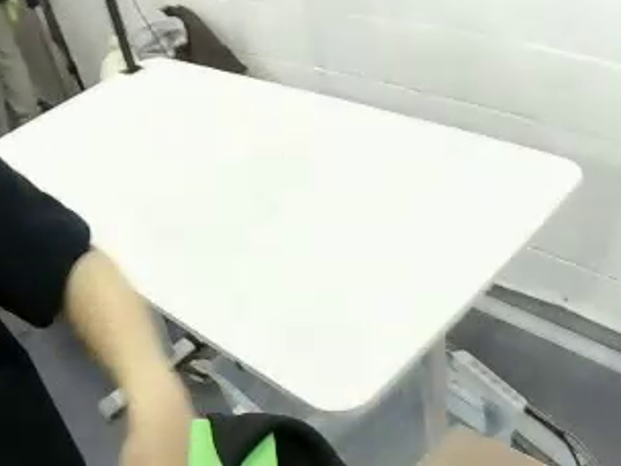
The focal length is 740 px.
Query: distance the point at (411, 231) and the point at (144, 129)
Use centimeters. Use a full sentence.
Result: In the real scene, the point at (411, 231) and the point at (144, 129) are separated by 67.8 centimeters, point to point.
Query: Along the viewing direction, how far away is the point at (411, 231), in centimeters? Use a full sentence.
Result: The distance from the camera to the point at (411, 231) is 106.1 centimeters.
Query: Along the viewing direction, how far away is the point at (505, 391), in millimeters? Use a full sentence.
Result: The distance between the lens and the point at (505, 391) is 1819 millimeters.
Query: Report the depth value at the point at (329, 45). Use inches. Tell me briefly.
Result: The point at (329, 45) sits 81.6 inches from the camera.
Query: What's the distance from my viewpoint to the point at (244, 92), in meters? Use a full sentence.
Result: The range from the camera to the point at (244, 92) is 1.533 meters.
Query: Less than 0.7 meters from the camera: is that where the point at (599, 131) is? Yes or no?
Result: no
